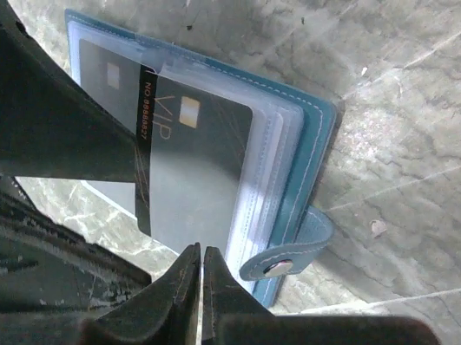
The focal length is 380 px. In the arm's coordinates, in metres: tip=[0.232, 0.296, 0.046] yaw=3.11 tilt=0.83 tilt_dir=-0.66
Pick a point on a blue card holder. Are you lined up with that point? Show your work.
Blue card holder: pixel (302, 233)
Where the gripper would land if lowered vertically: (241, 231)
Error right in the image ≈ 0.026 m
Error up in the image ≈ 0.006 m
Image right, in the arm's axes = (cos(yaw), sin(yaw)) = (cos(3.11), sin(3.11)) = (-1.000, 0.032)
Image up, in the arm's axes = (-sin(yaw), cos(yaw)) = (-0.032, -1.000)
Move = error right × image right + error up × image up = 0.026 × (-1.000, 0.032) + 0.006 × (-0.032, -1.000) = (-0.026, -0.005) m
New position = tip + move = (0.232, 0.296) + (-0.026, -0.005) = (0.206, 0.291) m
Distance to move = √((-0.026)² + (-0.005)²) = 0.026 m
Lined up (within 0.02 m)? 0.026 ≥ 0.02, so no
